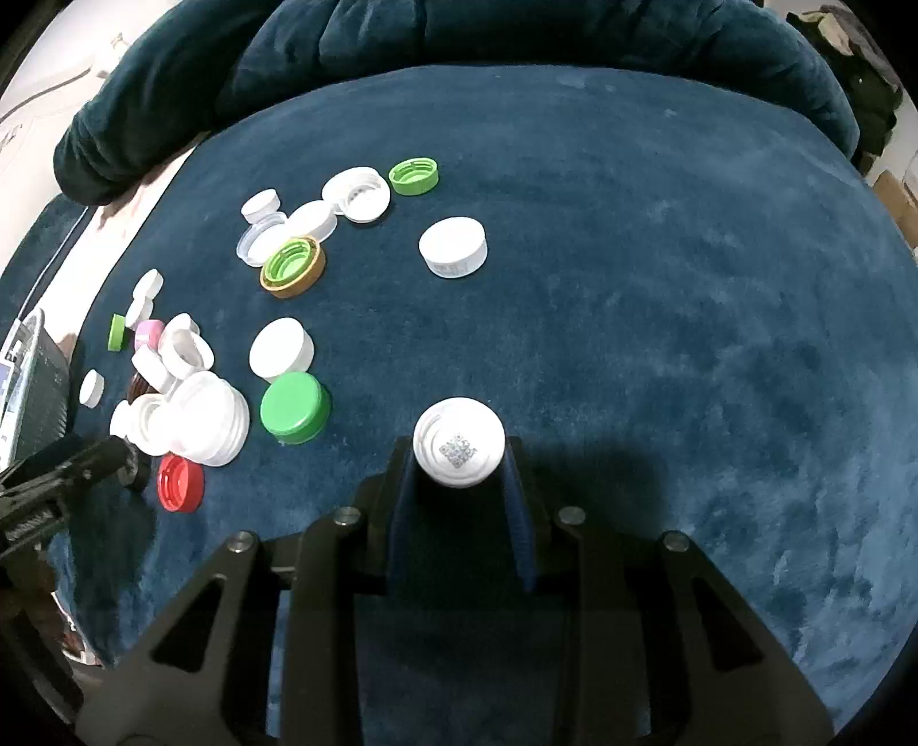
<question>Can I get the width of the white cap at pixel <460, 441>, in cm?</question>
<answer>2.9 cm</answer>
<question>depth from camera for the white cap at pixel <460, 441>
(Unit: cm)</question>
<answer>11.3 cm</answer>
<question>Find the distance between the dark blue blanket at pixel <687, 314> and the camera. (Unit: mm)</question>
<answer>121 mm</answer>
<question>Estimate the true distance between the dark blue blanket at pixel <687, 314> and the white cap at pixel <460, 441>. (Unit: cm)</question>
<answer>10.4 cm</answer>
